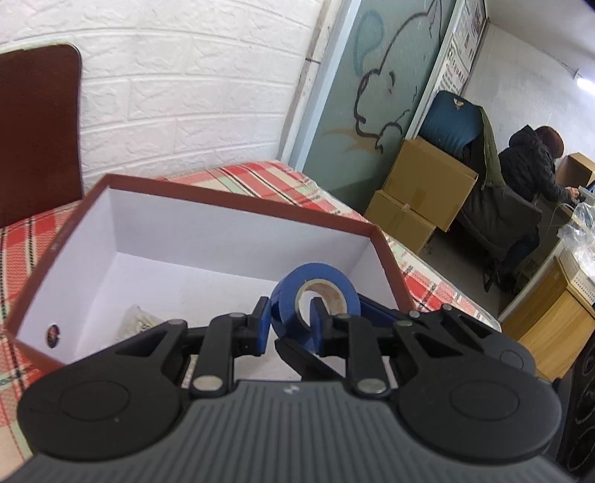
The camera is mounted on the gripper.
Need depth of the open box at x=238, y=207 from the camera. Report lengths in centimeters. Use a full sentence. Along the camera's viewing axis, the open box at x=238, y=207 is 25.6 centimeters out.
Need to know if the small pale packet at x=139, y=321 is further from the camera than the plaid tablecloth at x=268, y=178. no
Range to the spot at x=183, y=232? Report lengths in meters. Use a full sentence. The spot at x=183, y=232 appears at a camera distance of 0.264 meters.
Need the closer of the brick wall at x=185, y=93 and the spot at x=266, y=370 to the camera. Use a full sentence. For the brick wall at x=185, y=93 versus the spot at x=266, y=370, closer to the camera is the spot at x=266, y=370.
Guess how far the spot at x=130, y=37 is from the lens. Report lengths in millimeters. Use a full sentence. The camera sees the spot at x=130, y=37 at a depth of 259 millimeters.
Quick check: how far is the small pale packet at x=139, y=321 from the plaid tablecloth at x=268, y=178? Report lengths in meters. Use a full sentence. distance from the small pale packet at x=139, y=321 to the plaid tablecloth at x=268, y=178 is roughly 0.356 meters
